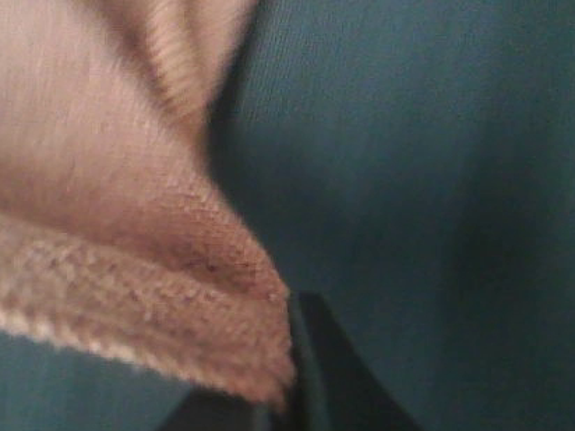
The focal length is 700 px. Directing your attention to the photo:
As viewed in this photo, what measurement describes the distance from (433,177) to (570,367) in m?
0.060

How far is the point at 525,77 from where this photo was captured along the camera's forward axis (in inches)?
7.14

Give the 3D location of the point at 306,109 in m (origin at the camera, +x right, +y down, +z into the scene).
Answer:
(0.005, -0.026, 0.171)

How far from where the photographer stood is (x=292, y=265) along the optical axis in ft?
0.561

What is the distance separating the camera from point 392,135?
175 mm

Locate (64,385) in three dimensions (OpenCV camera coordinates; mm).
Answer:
(-51, 39, 165)

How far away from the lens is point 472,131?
178 mm

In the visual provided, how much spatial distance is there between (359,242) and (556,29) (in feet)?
0.253

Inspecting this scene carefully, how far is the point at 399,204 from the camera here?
0.175m

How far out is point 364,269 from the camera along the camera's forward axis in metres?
0.174

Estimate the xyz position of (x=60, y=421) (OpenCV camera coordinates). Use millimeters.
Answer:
(-52, 47, 165)

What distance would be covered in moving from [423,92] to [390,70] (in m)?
0.010

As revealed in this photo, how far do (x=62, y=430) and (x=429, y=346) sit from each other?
0.089 meters

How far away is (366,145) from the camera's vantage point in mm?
174

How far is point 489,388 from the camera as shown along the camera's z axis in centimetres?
17.9

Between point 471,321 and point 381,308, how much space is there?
0.076 feet

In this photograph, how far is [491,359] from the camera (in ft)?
0.586
